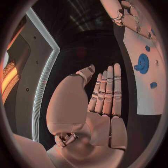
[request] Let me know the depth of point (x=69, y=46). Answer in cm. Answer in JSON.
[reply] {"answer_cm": 132.5}
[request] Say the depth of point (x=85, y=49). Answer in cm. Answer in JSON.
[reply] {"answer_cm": 99.1}
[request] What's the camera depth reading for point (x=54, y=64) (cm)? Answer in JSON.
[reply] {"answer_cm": 125.0}
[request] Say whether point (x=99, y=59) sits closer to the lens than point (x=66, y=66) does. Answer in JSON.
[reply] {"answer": true}
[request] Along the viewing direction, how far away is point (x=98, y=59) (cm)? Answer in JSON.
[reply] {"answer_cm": 78.4}
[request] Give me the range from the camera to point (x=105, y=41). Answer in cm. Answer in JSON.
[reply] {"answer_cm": 84.9}
